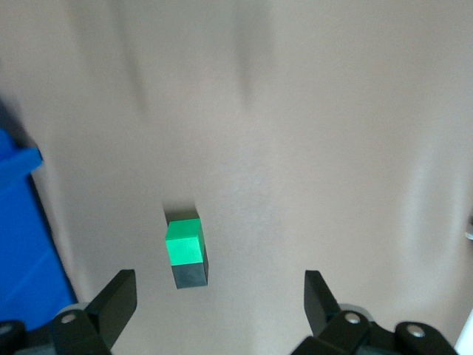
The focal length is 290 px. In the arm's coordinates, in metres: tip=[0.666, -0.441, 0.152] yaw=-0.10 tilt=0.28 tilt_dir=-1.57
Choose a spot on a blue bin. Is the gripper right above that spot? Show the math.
Blue bin: at (22, 243)
Spot straight below the gripper: (224, 185)
Offset right in the picture ≈ -0.189 m
Offset up in the picture ≈ -0.030 m
Picture right, in the arm's axes = (cos(yaw), sin(yaw)) = (cos(-0.10), sin(-0.10)) = (0.995, -0.100)
Picture up, in the arm's axes = (-sin(yaw), cos(yaw)) = (0.100, 0.995)
Move = offset right × picture right + offset up × picture up = -0.189 × (0.995, -0.100) + (-0.030) × (0.100, 0.995) = (-0.191, -0.011) m
New position = tip + move = (0.666, -0.441) + (-0.191, -0.011) = (0.475, -0.452) m
Distance to move = √((-0.191)² + (-0.011)²) = 0.191 m
Lined up (within 0.02 m)? 0.191 ≥ 0.02, so no
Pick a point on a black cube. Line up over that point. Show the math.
Black cube: at (191, 275)
Spot straight below the gripper: (224, 185)
Offset right in the picture ≈ -0.037 m
Offset up in the picture ≈ -0.082 m
Picture right, in the arm's axes = (cos(yaw), sin(yaw)) = (cos(-0.10), sin(-0.10)) = (0.995, -0.100)
Picture up, in the arm's axes = (-sin(yaw), cos(yaw)) = (0.100, 0.995)
Move = offset right × picture right + offset up × picture up = -0.037 × (0.995, -0.100) + (-0.082) × (0.100, 0.995) = (-0.045, -0.078) m
New position = tip + move = (0.666, -0.441) + (-0.045, -0.078) = (0.621, -0.519) m
Distance to move = √((-0.045)² + (-0.078)²) = 0.090 m
Already lined up (within 0.02 m)? 0.090 ≥ 0.02, so no
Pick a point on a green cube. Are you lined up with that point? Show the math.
Green cube: at (183, 242)
Spot straight below the gripper: (224, 185)
Offset right in the picture ≈ -0.041 m
Offset up in the picture ≈ -0.040 m
Picture right, in the arm's axes = (cos(yaw), sin(yaw)) = (cos(-0.10), sin(-0.10)) = (0.995, -0.100)
Picture up, in the arm's axes = (-sin(yaw), cos(yaw)) = (0.100, 0.995)
Move = offset right × picture right + offset up × picture up = -0.041 × (0.995, -0.100) + (-0.040) × (0.100, 0.995) = (-0.045, -0.036) m
New position = tip + move = (0.666, -0.441) + (-0.045, -0.036) = (0.621, -0.477) m
Distance to move = √((-0.045)² + (-0.036)²) = 0.058 m
Lined up (within 0.02 m)? 0.058 ≥ 0.02, so no
